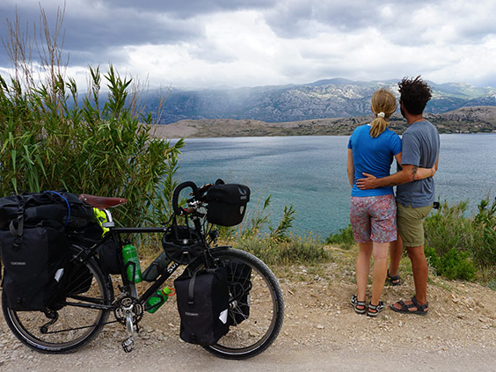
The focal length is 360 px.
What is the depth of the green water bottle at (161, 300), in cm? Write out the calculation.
Edges: (170, 286), (146, 311)
Physical size ≈ 28.0 cm
Apparent size = √((170 - 146)² + (311 - 286)²) = 35 px
Depth = focal length × physical size / apparent size = 360 × 28.0 / 35 = 288.0 cm
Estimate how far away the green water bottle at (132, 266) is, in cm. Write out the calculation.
Edges: (127, 243), (136, 283)
Physical size ≈ 32.9 cm
Apparent size = √((136 - 127)² + (283 - 243)²) = 41 px
Depth = focal length × physical size / apparent size = 360 × 32.9 / 41 = 288.9 cm
